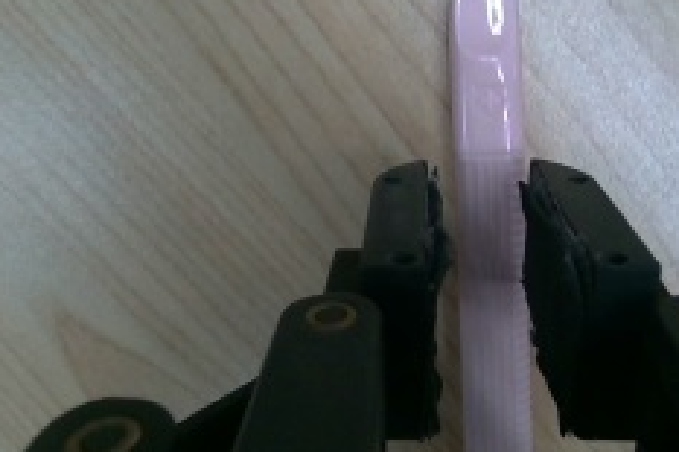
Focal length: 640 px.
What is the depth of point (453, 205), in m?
0.10
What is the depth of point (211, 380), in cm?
12.6
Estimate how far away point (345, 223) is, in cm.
12.2
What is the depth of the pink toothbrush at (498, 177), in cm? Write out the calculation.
True span ≈ 1.1 cm
Opposite edges: (457, 179), (524, 176)
Apparent span = √((524 − 457)² + (179 − 176)²) = 67 px
Distance from the camera = focal length × true span ÷ apparent span = 640 × 1.1 ÷ 67 = 10.5 cm
